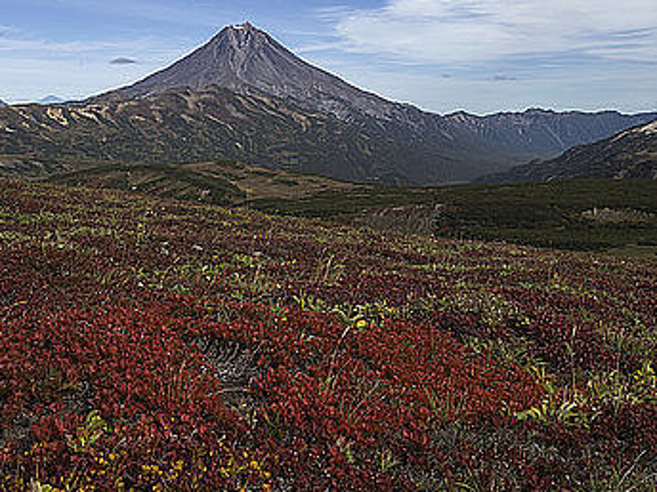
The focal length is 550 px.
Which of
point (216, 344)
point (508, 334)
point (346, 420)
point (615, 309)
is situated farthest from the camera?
point (615, 309)

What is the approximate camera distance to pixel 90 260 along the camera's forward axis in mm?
14775

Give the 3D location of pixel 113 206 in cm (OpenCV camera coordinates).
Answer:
(-1183, -217, 2974)

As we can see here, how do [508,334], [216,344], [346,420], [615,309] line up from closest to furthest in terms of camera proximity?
[346,420] < [216,344] < [508,334] < [615,309]

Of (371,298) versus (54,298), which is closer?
(54,298)

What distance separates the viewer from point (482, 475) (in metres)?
6.49

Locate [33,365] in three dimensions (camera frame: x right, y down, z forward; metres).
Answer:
(-4.18, 1.67, 7.84)

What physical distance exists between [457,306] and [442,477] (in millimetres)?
8142

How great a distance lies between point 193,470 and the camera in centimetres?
605

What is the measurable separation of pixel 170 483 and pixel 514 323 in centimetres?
960

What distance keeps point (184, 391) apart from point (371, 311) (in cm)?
618

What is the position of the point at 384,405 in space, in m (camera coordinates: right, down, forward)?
(0.78, 2.24, 8.12)

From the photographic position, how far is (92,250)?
633 inches

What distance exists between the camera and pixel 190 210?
33626 millimetres

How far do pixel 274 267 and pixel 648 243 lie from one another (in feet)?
238

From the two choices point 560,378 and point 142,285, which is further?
point 142,285

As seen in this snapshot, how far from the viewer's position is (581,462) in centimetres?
716

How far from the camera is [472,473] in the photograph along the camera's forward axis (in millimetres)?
6523

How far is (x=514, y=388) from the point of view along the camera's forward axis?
30.2 ft

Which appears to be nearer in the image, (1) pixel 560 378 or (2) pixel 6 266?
(1) pixel 560 378

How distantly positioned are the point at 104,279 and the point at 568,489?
10621mm

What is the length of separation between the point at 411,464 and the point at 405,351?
3696mm

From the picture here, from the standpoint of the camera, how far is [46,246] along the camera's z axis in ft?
50.8
